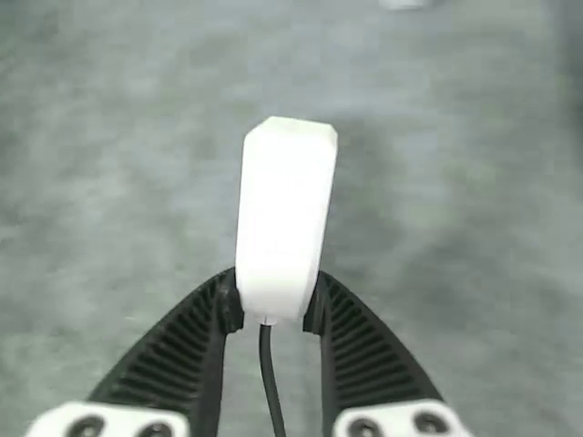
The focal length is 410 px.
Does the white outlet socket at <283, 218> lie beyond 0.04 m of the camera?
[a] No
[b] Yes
[b] Yes
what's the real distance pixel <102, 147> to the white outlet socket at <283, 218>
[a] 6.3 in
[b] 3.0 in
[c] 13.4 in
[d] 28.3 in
[b] 3.0 in
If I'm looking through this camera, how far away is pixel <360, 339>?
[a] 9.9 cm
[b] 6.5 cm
[a] 9.9 cm
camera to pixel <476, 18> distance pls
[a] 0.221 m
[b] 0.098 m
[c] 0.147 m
[c] 0.147 m
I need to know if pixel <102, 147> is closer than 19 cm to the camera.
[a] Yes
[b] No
[a] Yes
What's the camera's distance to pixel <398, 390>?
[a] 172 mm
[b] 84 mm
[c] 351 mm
[b] 84 mm
